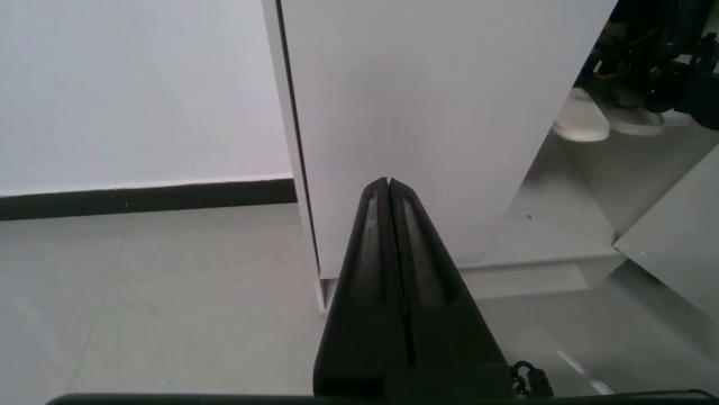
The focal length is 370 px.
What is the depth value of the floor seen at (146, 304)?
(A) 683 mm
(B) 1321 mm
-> A
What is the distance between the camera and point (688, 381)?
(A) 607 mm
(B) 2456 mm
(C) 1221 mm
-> A
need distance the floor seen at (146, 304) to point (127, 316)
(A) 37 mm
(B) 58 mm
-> A
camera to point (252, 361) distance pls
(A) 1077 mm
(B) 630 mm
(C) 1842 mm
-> B
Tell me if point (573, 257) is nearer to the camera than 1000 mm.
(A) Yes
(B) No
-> A
